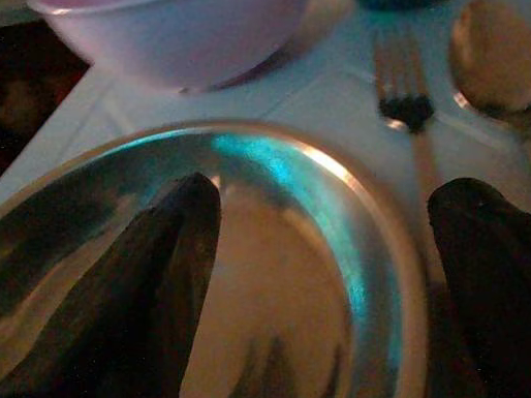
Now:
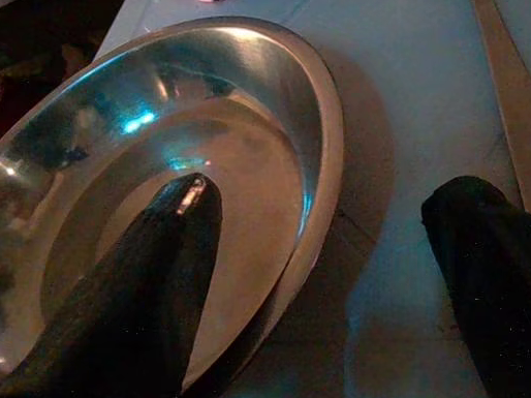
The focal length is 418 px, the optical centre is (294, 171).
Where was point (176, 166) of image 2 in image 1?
hidden
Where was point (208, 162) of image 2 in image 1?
hidden
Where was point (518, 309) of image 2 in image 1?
on the gripper
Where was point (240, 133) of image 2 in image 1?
hidden
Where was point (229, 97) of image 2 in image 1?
hidden
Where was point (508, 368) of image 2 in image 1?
on the gripper
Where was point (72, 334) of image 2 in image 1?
on the gripper
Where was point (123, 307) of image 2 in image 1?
on the gripper
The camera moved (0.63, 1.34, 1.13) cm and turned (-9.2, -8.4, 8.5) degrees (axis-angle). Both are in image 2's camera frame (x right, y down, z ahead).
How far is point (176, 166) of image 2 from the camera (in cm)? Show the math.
Same point in image 1: hidden, so can't triangulate
Depth ≈ 16.6 cm
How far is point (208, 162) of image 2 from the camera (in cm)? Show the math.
Same point in image 1: hidden, so can't triangulate
Depth ≈ 15.9 cm
